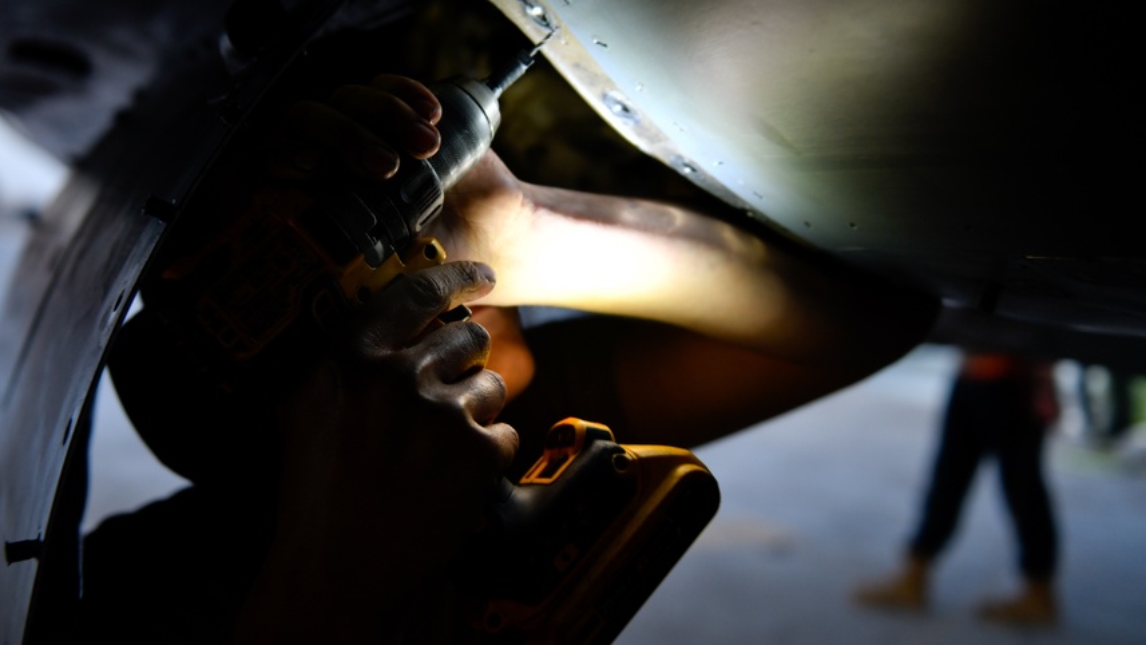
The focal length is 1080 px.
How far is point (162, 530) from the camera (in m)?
0.559
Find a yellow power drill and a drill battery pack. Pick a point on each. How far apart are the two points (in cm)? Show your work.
Yellow power drill: at (582, 471), depth ≈ 45.3 cm
Drill battery pack: at (585, 545), depth ≈ 44.8 cm
Difference across the image ≈ 2.9 cm
Depth difference = 45.3 - 44.8 = 0.5 cm
Total distance = √(difference across the image² + depth difference²) = √(2.9² + 0.5²) = 2.9 cm
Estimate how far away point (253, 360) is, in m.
0.426
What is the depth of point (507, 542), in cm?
44.0
